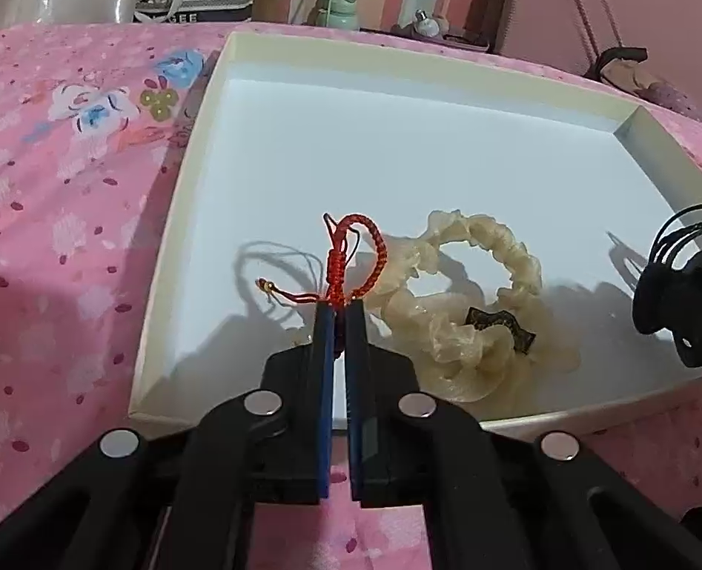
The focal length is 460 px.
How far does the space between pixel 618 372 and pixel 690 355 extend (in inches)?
1.41

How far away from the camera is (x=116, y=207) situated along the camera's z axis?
0.174m

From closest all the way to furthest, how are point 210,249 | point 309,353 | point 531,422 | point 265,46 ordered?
point 309,353, point 531,422, point 210,249, point 265,46

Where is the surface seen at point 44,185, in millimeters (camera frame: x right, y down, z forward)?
(-136, -38, 167)

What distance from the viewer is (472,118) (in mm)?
287

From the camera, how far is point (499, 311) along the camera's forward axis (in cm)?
16.0

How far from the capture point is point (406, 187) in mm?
227

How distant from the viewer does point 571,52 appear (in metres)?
0.990

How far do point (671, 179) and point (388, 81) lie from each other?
0.747 ft

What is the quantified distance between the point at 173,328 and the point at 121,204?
6.7cm

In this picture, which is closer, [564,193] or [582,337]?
[582,337]

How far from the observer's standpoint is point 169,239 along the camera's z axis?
0.450 ft

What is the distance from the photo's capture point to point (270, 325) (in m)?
0.162

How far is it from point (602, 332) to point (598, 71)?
112.6 cm

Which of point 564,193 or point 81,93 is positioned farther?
point 564,193

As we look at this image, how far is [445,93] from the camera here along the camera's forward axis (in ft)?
0.943

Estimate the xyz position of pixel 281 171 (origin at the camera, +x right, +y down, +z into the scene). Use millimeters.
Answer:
(-34, -55, 217)

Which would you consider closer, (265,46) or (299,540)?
(299,540)

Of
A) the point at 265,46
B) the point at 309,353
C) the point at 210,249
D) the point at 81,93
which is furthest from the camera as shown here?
the point at 265,46

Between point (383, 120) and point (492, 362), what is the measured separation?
0.570ft

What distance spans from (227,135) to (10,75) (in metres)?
0.177

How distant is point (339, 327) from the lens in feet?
0.390

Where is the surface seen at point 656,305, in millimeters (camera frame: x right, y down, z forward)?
(124, 14, 158)
